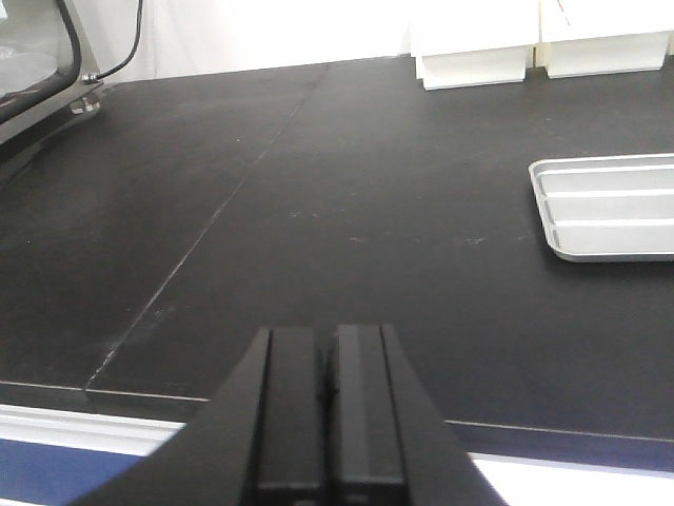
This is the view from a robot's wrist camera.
deeper of the spot at pixel <577, 245> and the spot at pixel <498, 354> ... spot at pixel <577, 245>
the spot at pixel <439, 132> distance from lens (mm) ... 586
the spot at pixel <129, 260> vs the spot at pixel <491, 253> nearer ... spot at pixel <491, 253>
viewer distance to the spot at pixel <379, 323> (mm) ... 340
the spot at pixel <107, 461> / the spot at pixel <491, 253> distance (mm) ... 315
measured distance the spot at pixel <439, 132> to the spot at pixel <498, 354> (mm) ... 339
